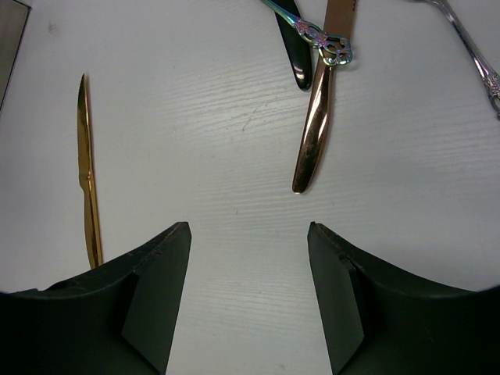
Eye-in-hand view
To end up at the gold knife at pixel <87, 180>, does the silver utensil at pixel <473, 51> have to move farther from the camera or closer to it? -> Farther.
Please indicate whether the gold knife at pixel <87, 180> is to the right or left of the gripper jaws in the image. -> Left.
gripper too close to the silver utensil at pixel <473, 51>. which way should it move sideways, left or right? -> Left.
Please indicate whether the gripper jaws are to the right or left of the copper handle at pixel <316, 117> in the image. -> Left.
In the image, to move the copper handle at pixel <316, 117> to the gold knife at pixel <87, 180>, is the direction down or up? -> Down.
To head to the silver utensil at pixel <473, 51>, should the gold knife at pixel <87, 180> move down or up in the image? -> Up.
